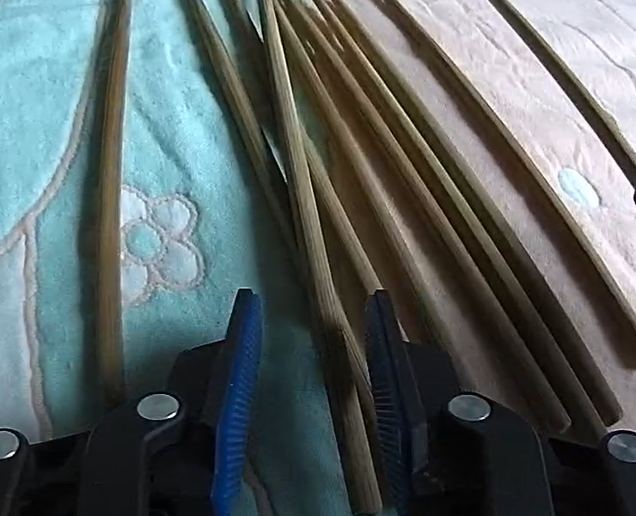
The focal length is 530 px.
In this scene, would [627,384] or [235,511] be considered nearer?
[235,511]

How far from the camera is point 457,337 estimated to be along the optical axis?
0.155 m

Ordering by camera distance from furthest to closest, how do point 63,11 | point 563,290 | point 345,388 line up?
point 63,11
point 563,290
point 345,388

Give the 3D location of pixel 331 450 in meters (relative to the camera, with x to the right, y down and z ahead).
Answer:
(0.003, 0.050, 0.130)

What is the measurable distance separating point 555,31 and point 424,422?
0.947 feet

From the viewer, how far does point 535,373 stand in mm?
149

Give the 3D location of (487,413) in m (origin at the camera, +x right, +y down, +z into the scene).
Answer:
(0.027, 0.025, 0.079)

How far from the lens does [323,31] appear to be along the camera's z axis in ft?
0.726

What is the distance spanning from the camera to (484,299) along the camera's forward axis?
0.160m

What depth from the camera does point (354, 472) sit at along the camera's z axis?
0.409 feet

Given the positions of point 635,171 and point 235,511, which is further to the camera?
point 635,171

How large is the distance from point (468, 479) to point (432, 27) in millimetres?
233

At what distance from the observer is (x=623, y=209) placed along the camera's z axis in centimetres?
20.4

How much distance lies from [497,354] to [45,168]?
153mm

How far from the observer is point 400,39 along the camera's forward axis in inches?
9.23

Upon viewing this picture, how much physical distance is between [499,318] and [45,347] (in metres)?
0.131

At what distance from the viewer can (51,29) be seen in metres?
0.186

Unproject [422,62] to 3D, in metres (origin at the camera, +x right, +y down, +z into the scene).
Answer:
(0.048, -0.089, 0.228)

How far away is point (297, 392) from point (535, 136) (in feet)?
0.510

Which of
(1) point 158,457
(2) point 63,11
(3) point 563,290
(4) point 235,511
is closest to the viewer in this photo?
(1) point 158,457

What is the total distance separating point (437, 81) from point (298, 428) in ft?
0.531

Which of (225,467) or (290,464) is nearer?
(225,467)

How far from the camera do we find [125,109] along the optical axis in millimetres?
174
